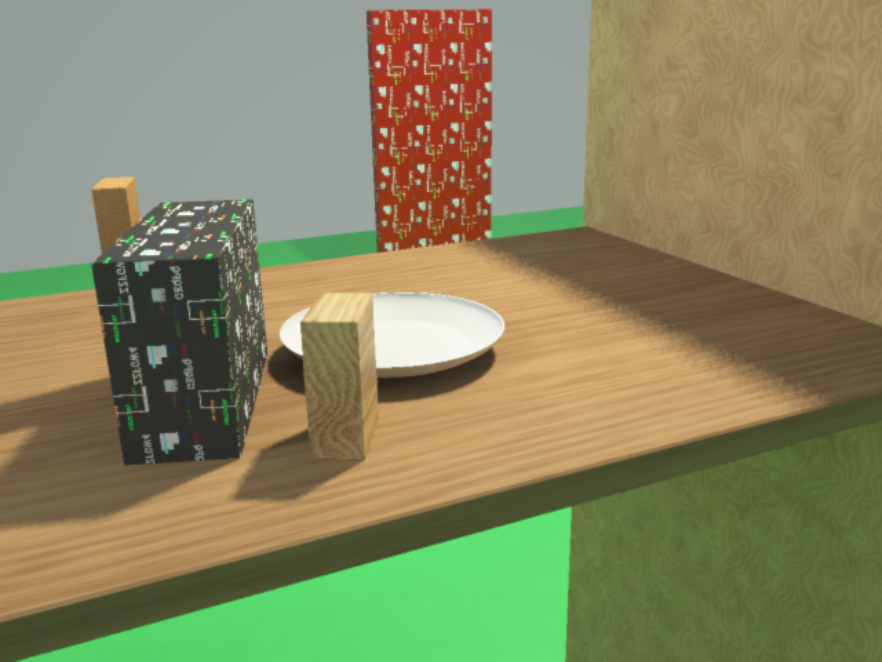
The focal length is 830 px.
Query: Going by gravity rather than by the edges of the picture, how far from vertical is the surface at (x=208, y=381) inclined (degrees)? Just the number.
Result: 0
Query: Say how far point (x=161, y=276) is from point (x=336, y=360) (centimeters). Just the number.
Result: 13
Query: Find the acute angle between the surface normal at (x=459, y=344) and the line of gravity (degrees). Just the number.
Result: 0
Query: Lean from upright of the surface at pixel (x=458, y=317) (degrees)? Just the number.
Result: 61
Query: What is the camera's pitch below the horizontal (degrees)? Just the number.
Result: 20
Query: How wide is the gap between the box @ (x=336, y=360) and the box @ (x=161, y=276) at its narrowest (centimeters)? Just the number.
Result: 5
